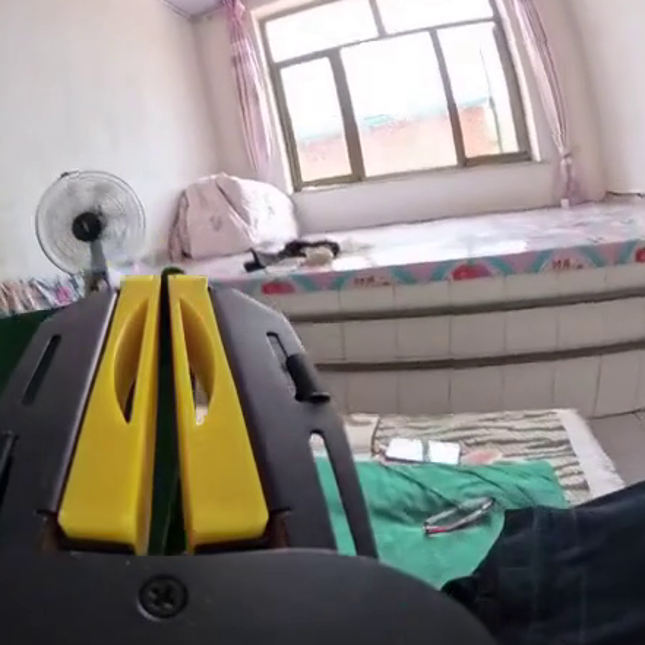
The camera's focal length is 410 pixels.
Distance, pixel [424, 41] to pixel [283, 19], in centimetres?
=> 149.4 centimetres
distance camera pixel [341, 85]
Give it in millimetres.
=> 3836 millimetres
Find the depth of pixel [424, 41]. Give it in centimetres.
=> 358.5 centimetres
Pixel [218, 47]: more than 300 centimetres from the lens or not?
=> yes
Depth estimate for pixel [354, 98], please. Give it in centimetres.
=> 386.6 centimetres
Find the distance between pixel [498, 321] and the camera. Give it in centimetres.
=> 188.0 centimetres
